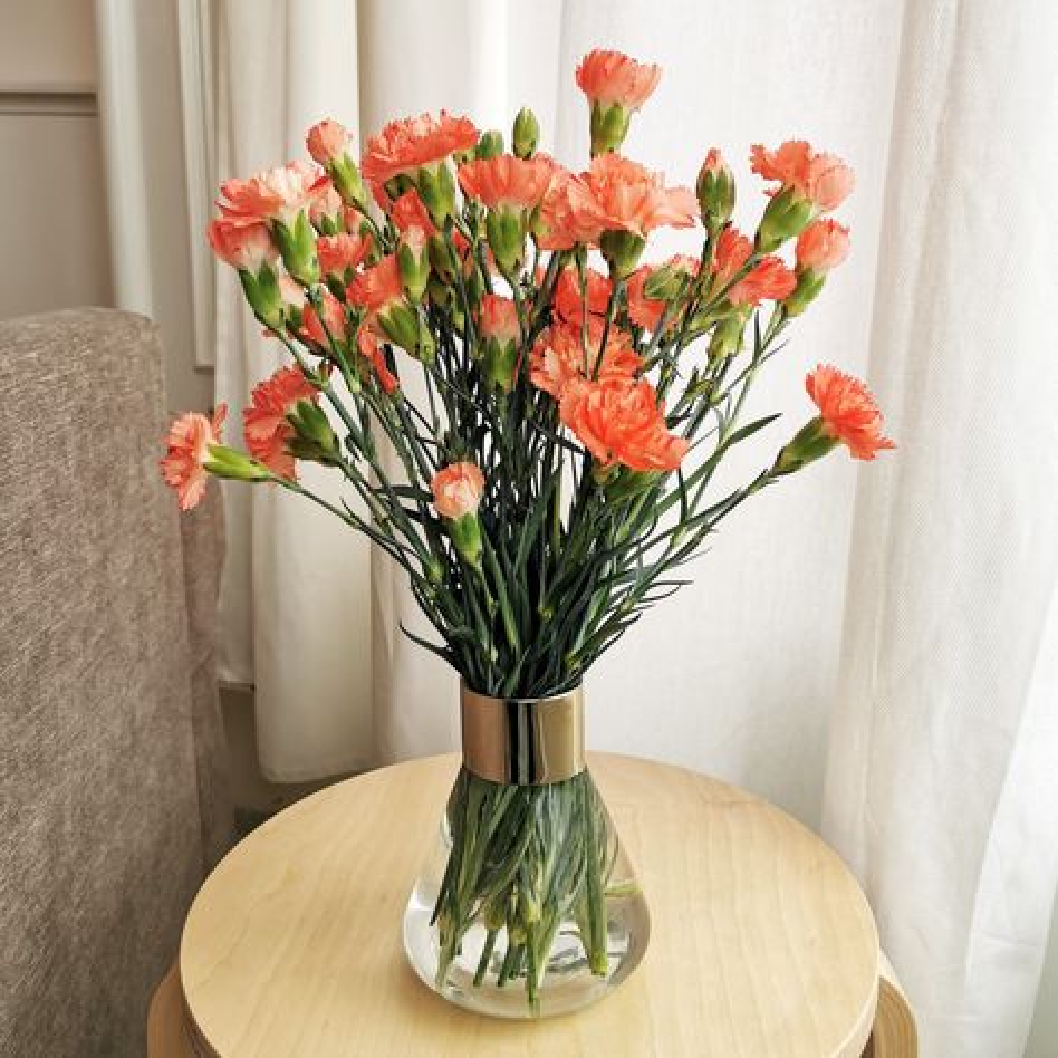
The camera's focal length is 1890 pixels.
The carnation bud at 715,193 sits 0.89 m from the camera.
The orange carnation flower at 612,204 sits 0.81 m from the camera.
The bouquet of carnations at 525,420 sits 0.91 m from the camera.
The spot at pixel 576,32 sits 1.22 m from the camera.
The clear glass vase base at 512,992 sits 0.98 m from the camera.
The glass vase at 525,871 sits 0.95 m from the camera.
